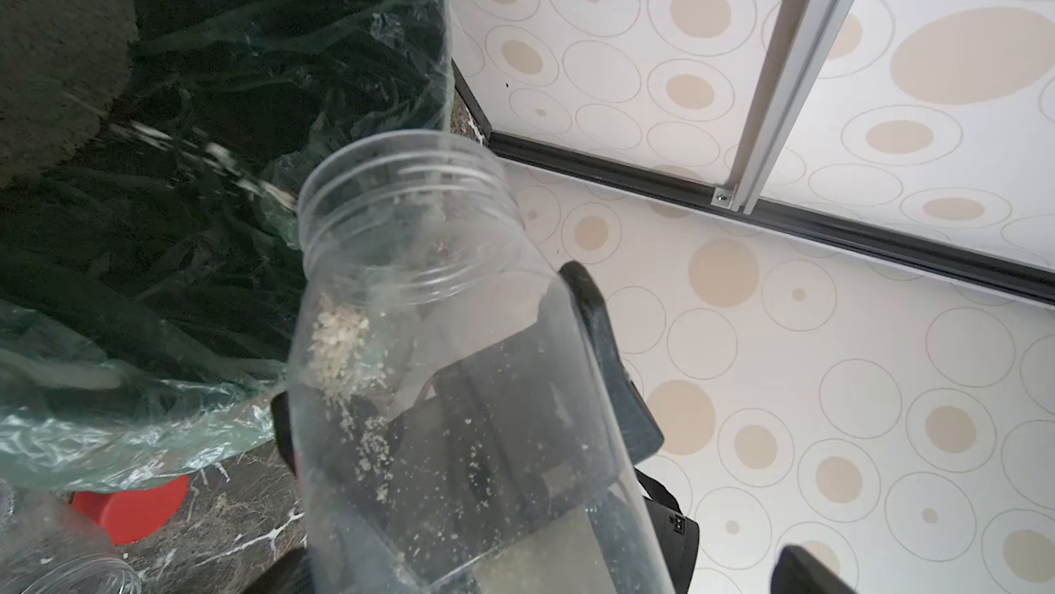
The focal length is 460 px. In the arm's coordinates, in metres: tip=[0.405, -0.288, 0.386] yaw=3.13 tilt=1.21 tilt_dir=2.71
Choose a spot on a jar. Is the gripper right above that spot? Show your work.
Jar: pixel (66, 589)
Spot straight below the gripper: (47, 329)
Error right in the image ≈ -0.071 m (measured in the arm's xy plane; from this camera angle, the point appears right of the landing spot)
Error up in the image ≈ -0.173 m
Image right, in the arm's axes = (cos(yaw), sin(yaw)) = (cos(3.13), sin(3.13)) = (-1.000, 0.012)
Image up, in the arm's axes = (-sin(yaw), cos(yaw)) = (-0.012, -1.000)
Move = error right × image right + error up × image up = -0.071 × (-1.000, 0.012) + (-0.173) × (-0.012, -1.000) = (0.073, 0.172) m
Goal = tip + move = (0.405, -0.288) + (0.073, 0.172) = (0.478, -0.116) m
Length of the move = √(0.073² + 0.172²) = 0.187 m
Lined up (within 0.02 m)? 0.187 ≥ 0.02, so no
